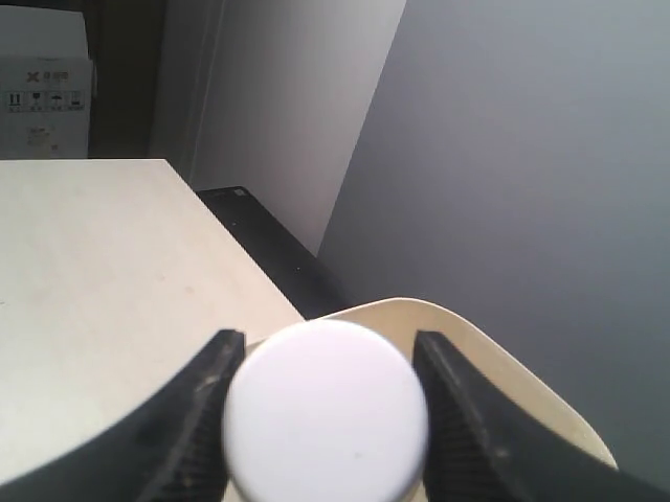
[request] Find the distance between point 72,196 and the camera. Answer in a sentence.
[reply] Point 72,196 sits 0.604 metres from the camera.
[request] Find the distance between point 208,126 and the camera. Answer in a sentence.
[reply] Point 208,126 sits 1.446 metres from the camera.
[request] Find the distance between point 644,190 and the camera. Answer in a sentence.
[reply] Point 644,190 sits 0.593 metres from the camera.
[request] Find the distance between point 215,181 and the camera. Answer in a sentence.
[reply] Point 215,181 sits 1.449 metres from the camera.
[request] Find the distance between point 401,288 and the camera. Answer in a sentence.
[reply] Point 401,288 sits 0.881 metres from the camera.
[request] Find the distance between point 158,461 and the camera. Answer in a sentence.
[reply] Point 158,461 sits 0.068 metres from the camera.
